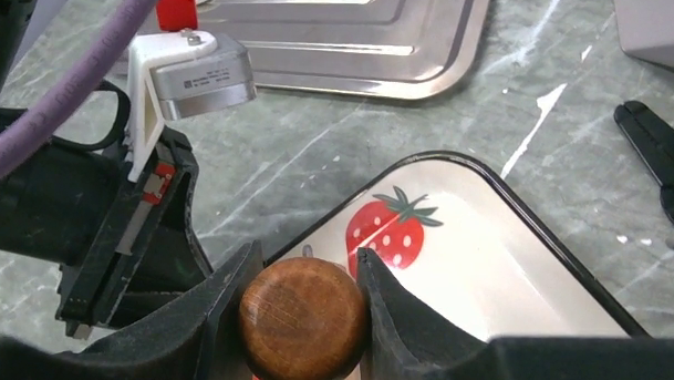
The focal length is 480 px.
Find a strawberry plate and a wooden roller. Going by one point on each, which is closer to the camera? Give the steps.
Strawberry plate: at (438, 216), depth ≈ 28.2 cm
Wooden roller: at (304, 306), depth ≈ 9.9 cm
Comparison: 9.9 < 28.2
Answer: wooden roller
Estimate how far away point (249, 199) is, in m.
0.342
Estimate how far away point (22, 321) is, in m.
0.381
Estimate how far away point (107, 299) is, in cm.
22.7
